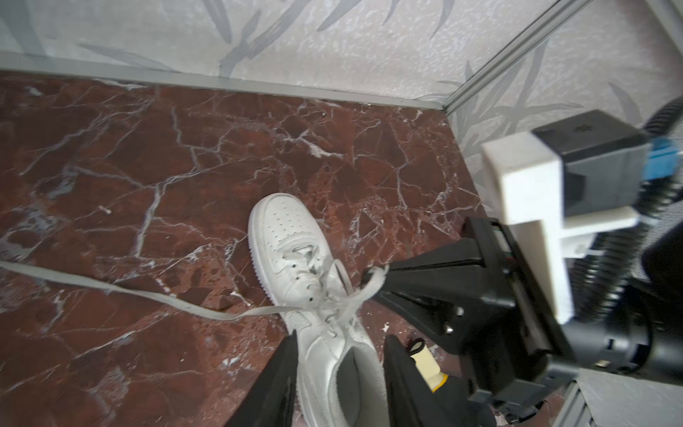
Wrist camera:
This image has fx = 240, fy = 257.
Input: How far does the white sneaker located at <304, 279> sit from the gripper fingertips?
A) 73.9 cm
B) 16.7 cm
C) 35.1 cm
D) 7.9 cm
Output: B)
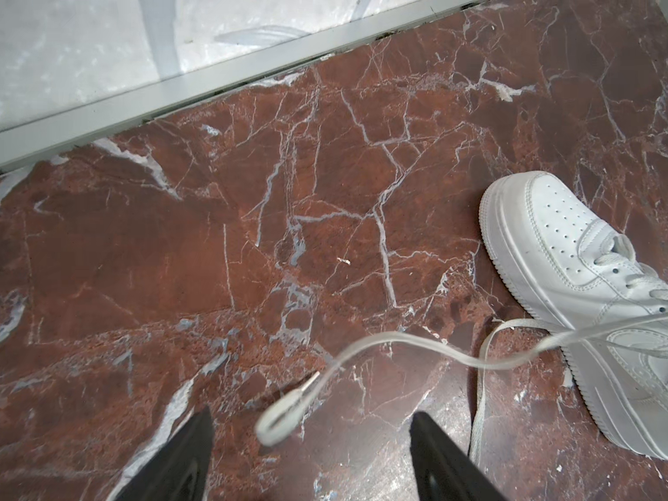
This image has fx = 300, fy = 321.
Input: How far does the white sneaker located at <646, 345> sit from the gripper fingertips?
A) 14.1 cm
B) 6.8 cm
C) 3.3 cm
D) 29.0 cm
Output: D)
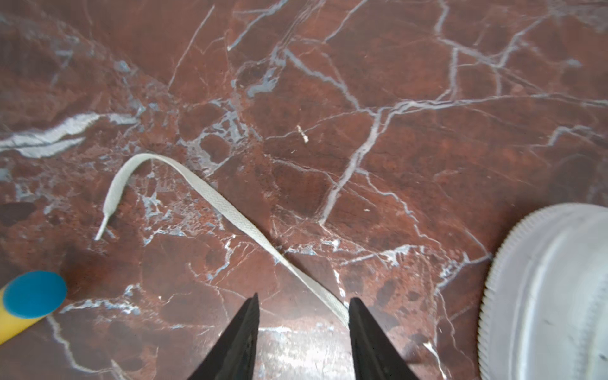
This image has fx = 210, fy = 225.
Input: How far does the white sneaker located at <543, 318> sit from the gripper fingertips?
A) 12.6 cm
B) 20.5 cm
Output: A)
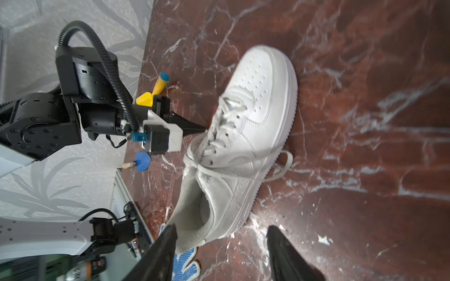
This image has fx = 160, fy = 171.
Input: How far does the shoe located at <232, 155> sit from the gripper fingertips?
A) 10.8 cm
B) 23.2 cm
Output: A)
